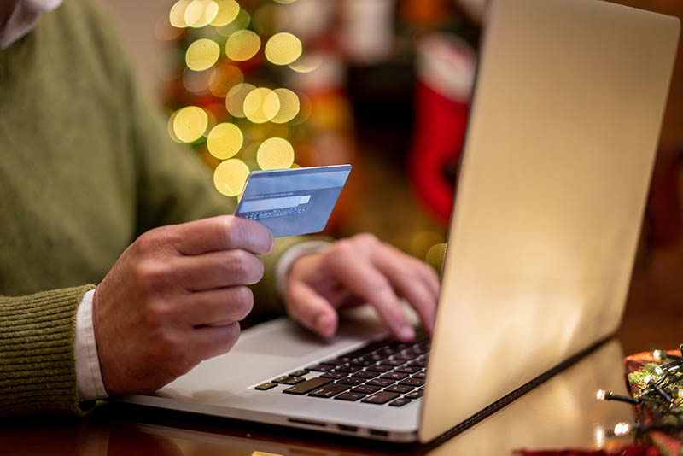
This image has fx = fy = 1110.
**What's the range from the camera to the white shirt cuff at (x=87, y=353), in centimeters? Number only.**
83.8

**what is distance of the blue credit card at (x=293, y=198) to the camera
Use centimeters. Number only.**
78.1

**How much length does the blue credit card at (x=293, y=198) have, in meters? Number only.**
0.079

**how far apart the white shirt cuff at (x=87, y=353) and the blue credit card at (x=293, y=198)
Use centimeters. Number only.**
20.5

